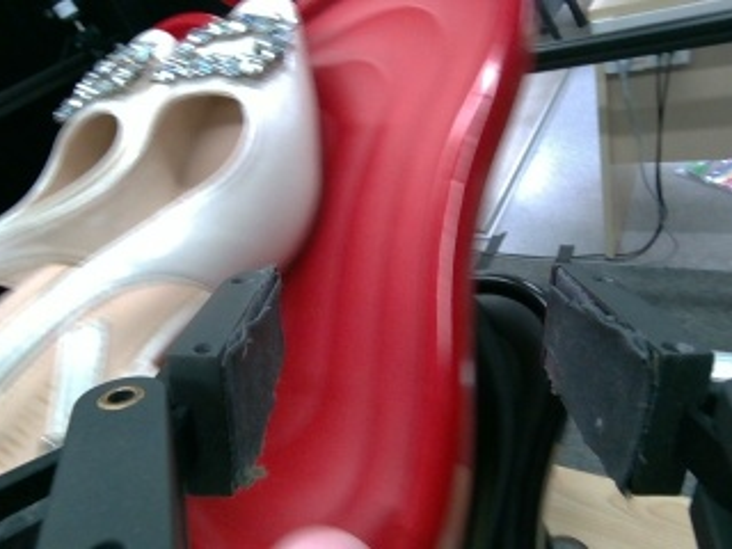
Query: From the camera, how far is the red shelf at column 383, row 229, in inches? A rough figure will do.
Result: 7 in.
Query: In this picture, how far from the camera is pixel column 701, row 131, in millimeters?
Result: 1281 mm.
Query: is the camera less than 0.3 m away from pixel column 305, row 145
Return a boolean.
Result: True
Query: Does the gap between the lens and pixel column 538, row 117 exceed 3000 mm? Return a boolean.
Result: False
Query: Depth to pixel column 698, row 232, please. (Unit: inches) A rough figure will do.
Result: 63 in.
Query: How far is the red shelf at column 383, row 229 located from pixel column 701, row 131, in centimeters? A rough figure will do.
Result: 145 cm.
